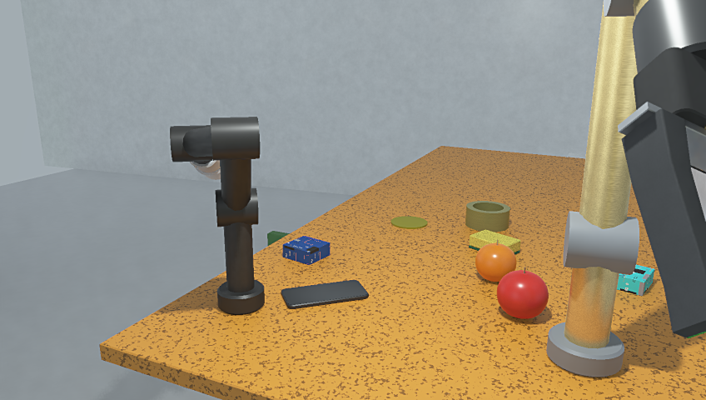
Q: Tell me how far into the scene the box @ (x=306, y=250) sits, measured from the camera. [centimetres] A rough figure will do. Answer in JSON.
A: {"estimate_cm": 115}
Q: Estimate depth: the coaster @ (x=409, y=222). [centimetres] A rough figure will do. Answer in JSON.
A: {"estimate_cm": 141}
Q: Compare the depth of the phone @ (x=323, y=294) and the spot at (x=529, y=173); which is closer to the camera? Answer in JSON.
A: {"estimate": "phone @ (x=323, y=294)"}
